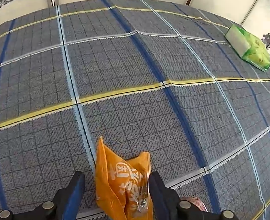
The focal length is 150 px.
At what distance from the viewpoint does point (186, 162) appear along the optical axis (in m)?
0.148

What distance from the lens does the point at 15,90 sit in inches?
5.74

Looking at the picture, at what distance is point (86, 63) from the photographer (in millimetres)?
183

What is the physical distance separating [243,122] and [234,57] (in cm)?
18.1

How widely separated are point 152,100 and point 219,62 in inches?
7.47

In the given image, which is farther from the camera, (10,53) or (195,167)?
(10,53)

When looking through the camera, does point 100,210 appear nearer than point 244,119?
Yes

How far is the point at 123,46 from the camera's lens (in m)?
0.212

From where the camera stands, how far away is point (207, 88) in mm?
208

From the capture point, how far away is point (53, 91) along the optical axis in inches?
6.12

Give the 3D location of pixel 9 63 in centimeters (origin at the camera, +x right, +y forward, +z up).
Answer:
(-17.8, 16.4, 7.8)

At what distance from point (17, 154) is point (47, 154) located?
3.4 centimetres

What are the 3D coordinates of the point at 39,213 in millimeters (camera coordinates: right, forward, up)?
(-47, 53, -51)

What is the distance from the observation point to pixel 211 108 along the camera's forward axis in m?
0.192

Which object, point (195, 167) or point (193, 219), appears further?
point (195, 167)

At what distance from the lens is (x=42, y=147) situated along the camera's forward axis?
0.124 metres

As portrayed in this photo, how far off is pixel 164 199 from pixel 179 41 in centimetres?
25.8

